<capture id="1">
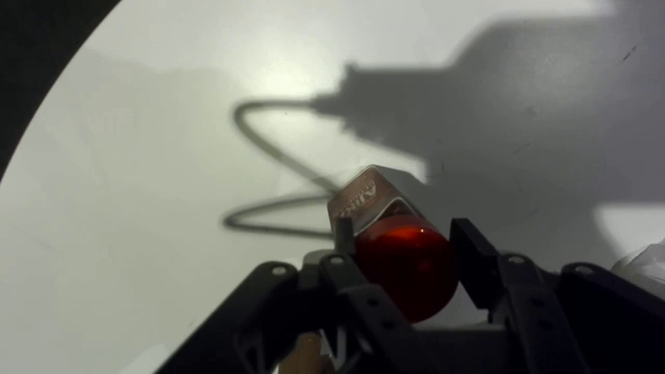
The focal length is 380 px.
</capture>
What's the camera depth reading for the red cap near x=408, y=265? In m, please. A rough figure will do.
0.15
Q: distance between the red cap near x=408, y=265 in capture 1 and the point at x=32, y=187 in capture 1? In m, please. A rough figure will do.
0.27
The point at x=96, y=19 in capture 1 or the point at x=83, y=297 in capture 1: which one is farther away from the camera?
point at x=83, y=297 in capture 1
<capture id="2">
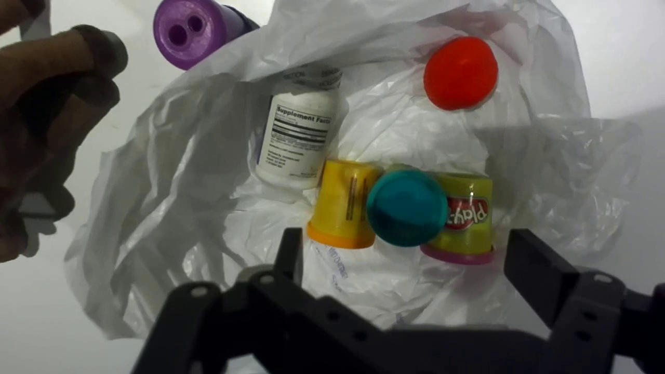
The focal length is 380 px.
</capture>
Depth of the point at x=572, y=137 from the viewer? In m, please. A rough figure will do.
0.21
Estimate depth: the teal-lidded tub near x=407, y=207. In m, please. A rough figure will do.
0.24
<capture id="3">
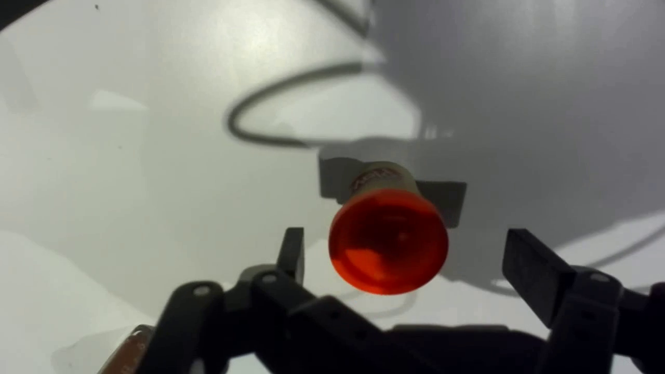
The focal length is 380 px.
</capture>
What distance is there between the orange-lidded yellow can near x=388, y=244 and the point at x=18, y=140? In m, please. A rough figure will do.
0.21
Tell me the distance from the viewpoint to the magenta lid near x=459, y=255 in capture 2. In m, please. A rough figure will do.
0.25
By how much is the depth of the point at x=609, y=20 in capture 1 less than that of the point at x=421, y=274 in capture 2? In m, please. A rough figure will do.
0.07
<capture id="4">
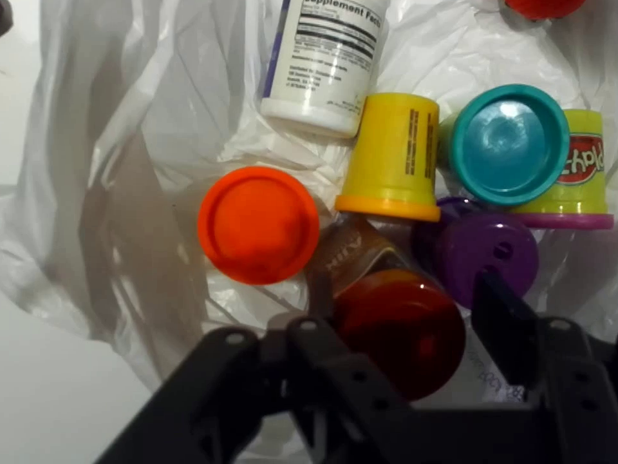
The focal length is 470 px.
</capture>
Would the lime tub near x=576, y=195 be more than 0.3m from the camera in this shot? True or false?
False
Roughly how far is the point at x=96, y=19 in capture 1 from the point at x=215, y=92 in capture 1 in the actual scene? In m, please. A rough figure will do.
0.08
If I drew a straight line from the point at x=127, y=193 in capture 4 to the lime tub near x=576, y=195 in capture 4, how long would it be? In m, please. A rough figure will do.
0.19
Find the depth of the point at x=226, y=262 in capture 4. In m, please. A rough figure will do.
0.20
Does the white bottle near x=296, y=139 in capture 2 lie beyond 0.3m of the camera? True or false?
False
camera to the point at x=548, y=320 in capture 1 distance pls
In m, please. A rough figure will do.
0.09
